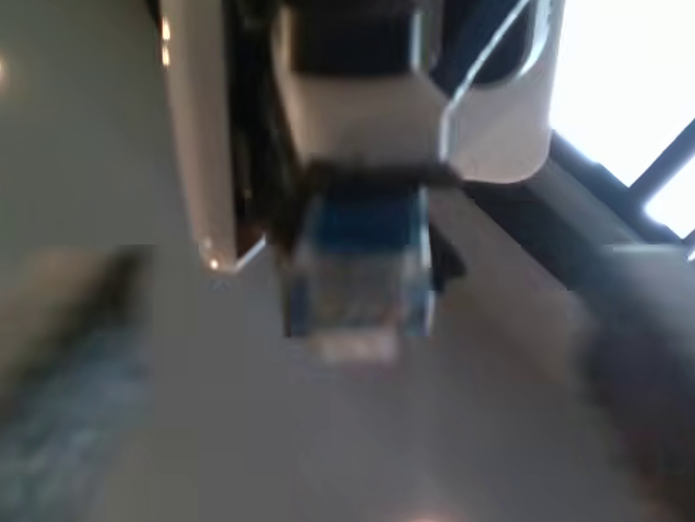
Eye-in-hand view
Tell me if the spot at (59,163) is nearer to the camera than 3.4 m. Yes
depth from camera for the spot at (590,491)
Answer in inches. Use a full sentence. From where the picture was taken, the spot at (590,491) is about 82.3 in away.
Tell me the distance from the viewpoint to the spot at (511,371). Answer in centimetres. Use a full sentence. From the viewpoint of this photo, the spot at (511,371) is 224.6 cm away.
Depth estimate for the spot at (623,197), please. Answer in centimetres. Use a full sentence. The spot at (623,197) has a depth from the camera of 311.1 cm.
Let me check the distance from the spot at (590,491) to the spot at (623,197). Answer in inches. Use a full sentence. Measured point to point, the spot at (590,491) and the spot at (623,197) are 53.0 in apart.
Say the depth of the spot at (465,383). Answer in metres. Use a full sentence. The spot at (465,383) appears at a camera distance of 2.173 m.
